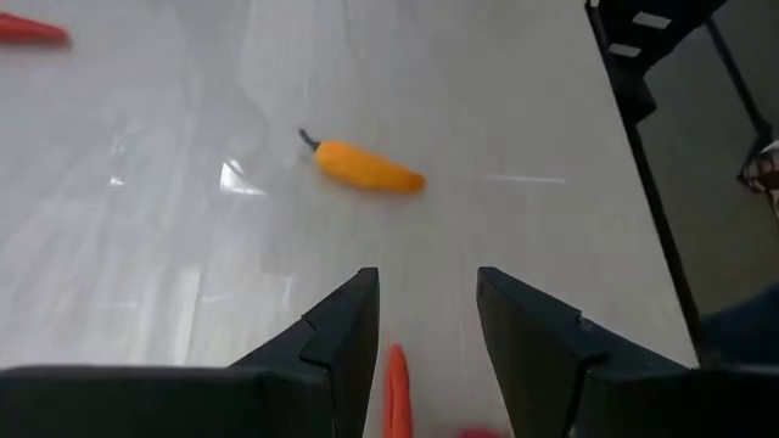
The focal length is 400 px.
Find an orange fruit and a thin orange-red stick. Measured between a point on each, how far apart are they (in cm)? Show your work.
Orange fruit: pixel (366, 167), depth ≈ 18.8 cm
Thin orange-red stick: pixel (397, 388), depth ≈ 15.6 cm
Offset in the image plane ≈ 9.3 cm
Depth offset = 18.8 - 15.6 = 3.2 cm
Distance = sqrt(offset in the image plane^2 + depth offset^2) = sqrt(9.3^2 + 3.2^2) = 9.8 cm
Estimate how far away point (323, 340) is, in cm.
6.8
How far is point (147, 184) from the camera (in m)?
0.174
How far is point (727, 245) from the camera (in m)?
1.228
